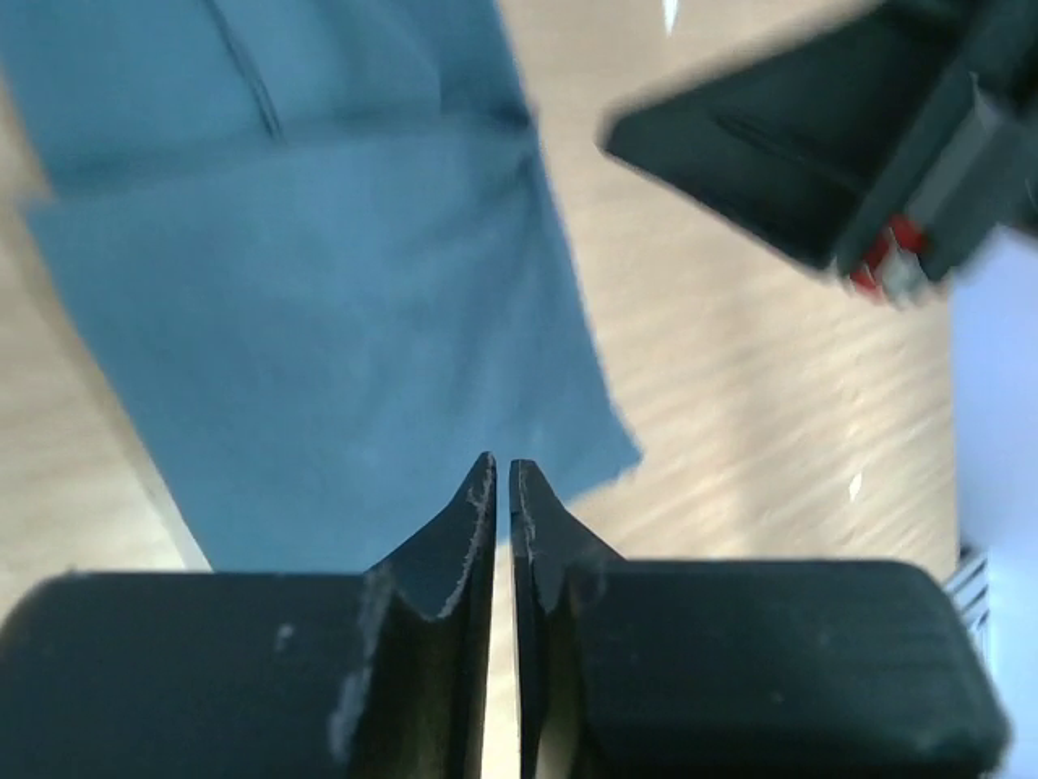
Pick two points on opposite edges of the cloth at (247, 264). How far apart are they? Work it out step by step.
Real span ≈ 20.7 cm
Opposite edges: (73, 320), (543, 172)
Span in the image = sqrt((543 - 73)^2 + (320 - 172)^2) = 493 px
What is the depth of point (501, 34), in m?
0.289
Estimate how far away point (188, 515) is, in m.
0.231
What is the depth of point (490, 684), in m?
0.336
